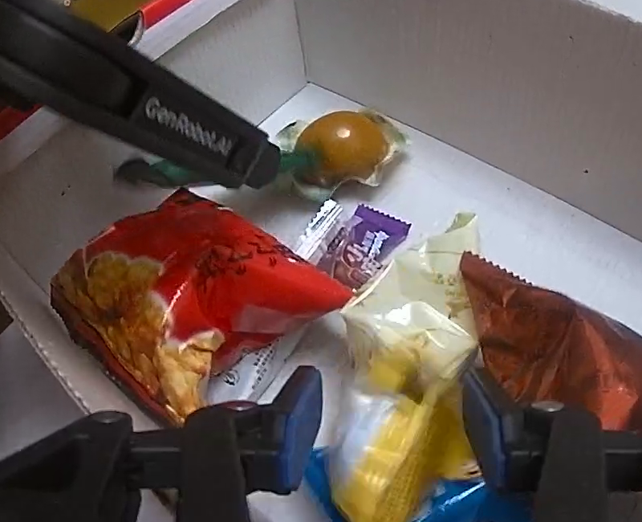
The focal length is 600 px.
**Question:** What depth does the camera see the spot at pixel column 107, row 159 at (inches)?
**Answer:** 10.8 inches

**Question:** At what distance from the camera does the spot at pixel column 377, row 292 appear (inches)?
**Answer:** 8.4 inches

**Question:** In this image, which is closer: the spot at pixel column 253, row 217 or the spot at pixel column 180, row 403?
**Answer:** the spot at pixel column 180, row 403

**Question:** Depth to the spot at pixel column 306, row 78, please. Measure in inches.
**Answer:** 14.1 inches

